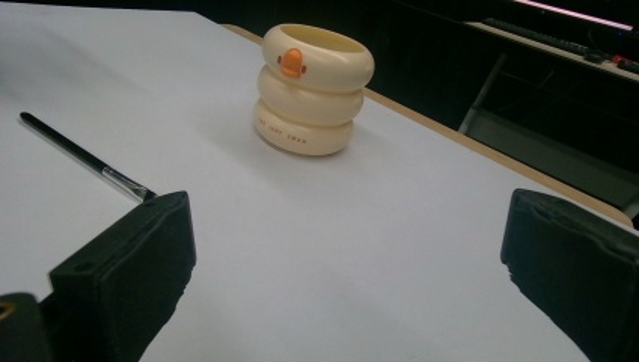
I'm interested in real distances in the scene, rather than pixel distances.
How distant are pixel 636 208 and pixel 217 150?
1.725 metres

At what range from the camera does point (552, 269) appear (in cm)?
7.3

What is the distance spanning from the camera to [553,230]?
72mm

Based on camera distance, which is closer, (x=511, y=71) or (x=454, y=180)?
(x=454, y=180)

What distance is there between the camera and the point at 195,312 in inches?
6.62

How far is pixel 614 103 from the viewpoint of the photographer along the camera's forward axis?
52.16 inches

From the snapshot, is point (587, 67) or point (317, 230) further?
point (587, 67)

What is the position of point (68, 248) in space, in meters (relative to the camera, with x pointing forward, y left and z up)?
(0.180, 0.138, -0.037)

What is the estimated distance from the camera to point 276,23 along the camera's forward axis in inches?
59.56

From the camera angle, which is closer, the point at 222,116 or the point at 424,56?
the point at 222,116

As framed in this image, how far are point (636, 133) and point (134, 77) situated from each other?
5.752 ft

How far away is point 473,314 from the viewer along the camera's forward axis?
21.0 centimetres

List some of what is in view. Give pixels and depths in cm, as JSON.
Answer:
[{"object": "brush", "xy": [83, 157], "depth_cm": 23.6}]

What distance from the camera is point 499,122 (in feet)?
5.234

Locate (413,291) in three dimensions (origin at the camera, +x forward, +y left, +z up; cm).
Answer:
(21.3, -6.2, -7.3)

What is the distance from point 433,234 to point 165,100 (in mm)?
294

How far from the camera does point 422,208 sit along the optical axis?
0.293 meters

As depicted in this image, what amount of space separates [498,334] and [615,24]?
1.570 m
